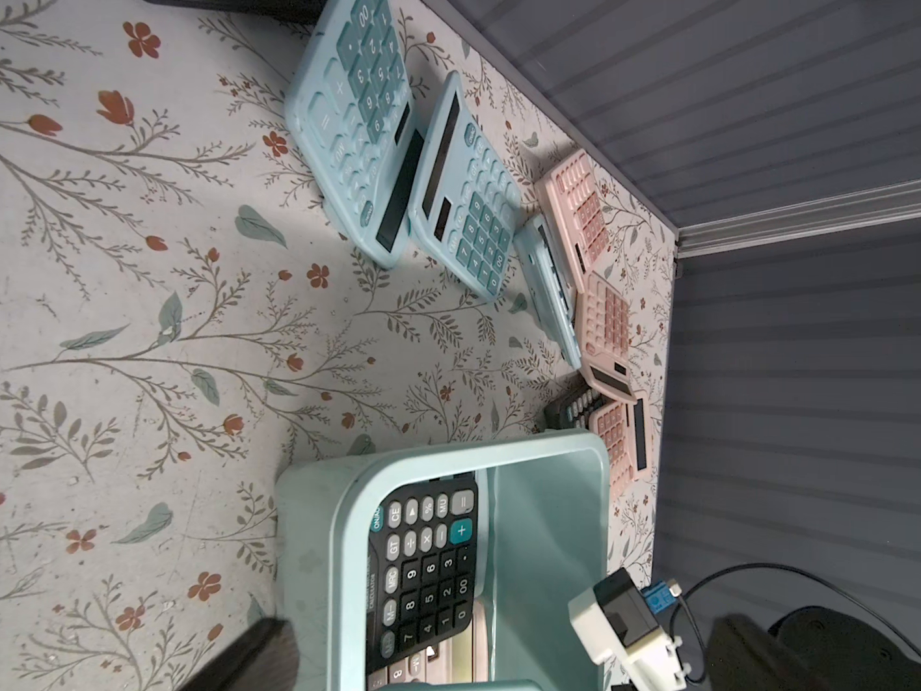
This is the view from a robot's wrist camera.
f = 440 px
> Need to move the gripper away from the black calculator near [421, 541] — which way sideways should it go?
right
> Which lateral side of the blue calculator near [351, 123], as seen in the photo, are the fingertips on?
right
